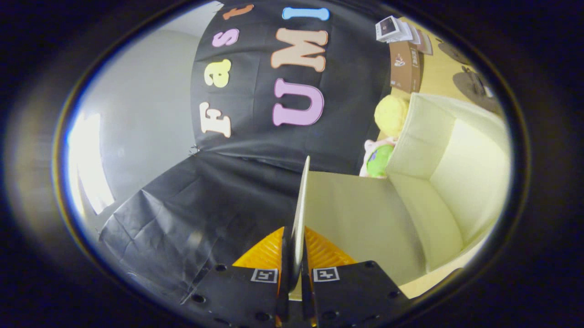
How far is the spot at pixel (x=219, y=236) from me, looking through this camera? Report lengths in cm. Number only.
46.5
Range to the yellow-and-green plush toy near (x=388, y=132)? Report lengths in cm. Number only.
42.7
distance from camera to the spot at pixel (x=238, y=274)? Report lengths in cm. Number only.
6.0
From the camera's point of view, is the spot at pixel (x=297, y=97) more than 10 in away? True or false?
true
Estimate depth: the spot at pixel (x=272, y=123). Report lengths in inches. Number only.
31.0
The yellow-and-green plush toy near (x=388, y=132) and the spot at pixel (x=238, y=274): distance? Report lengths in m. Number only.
0.549
